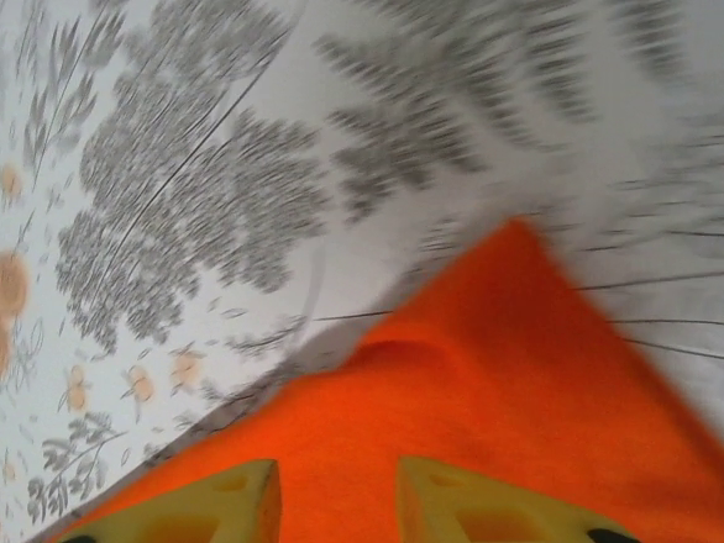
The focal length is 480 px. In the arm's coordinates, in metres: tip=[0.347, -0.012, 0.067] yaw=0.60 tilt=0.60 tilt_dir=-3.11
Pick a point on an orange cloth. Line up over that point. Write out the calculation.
Orange cloth: pixel (497, 375)
Where the gripper would land: (421, 403)
Error right in the picture ≈ 0.020 m
Error up in the picture ≈ 0.012 m
Picture right, in the arm's axes = (cos(yaw), sin(yaw)) = (cos(0.60), sin(0.60)) = (0.825, 0.565)
Picture up, in the arm's axes = (-sin(yaw), cos(yaw)) = (-0.565, 0.825)
Move = error right × picture right + error up × picture up = 0.020 × (0.825, 0.565) + 0.012 × (-0.565, 0.825) = (0.010, 0.021) m
Target = tip + move = (0.347, -0.012) + (0.010, 0.021) = (0.357, 0.009) m
Distance to move = √(0.010² + 0.021²) = 0.023 m
Lined up before the move (within 0.02 m)? 0.023 ≥ 0.02, so no
